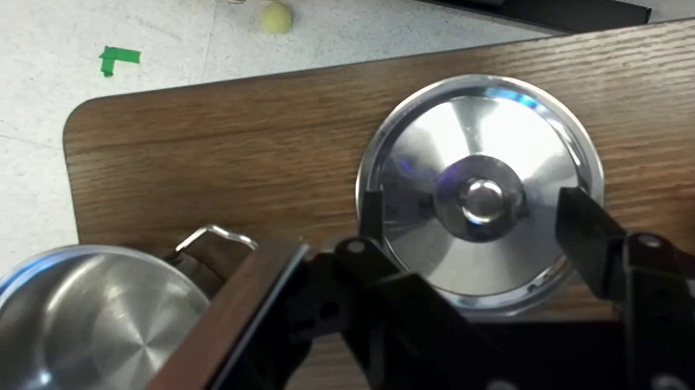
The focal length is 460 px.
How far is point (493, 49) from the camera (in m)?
0.19
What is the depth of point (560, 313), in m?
0.19
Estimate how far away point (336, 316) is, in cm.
9.9
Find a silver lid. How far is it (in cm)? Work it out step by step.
Location: (478, 149)
Edges: (389, 115), (555, 239)
Size in the image = sqrt((555 - 389)^2 + (239 - 115)^2) = 207 px
Actual size ≈ 8.5 cm
Distance = focal length * actual size / size in the image = 460 * 8.5 / 207 = 18.9 cm
